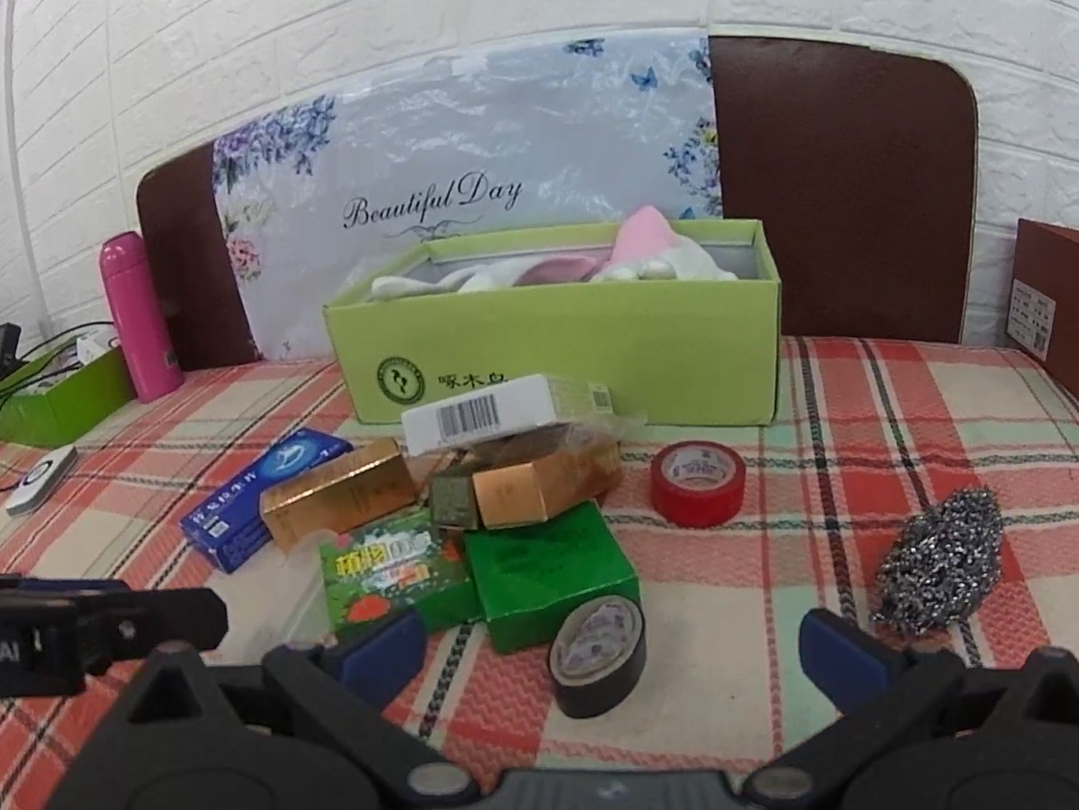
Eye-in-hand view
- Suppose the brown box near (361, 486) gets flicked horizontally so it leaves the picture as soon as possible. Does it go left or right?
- left
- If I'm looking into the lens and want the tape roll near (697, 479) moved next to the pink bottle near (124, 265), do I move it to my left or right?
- right
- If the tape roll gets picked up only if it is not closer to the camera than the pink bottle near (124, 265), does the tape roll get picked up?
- no
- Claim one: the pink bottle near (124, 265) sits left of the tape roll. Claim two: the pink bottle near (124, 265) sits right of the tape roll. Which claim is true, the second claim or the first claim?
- the first claim
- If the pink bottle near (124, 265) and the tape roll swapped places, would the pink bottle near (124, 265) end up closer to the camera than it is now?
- yes
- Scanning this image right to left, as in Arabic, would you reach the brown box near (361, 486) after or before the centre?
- after
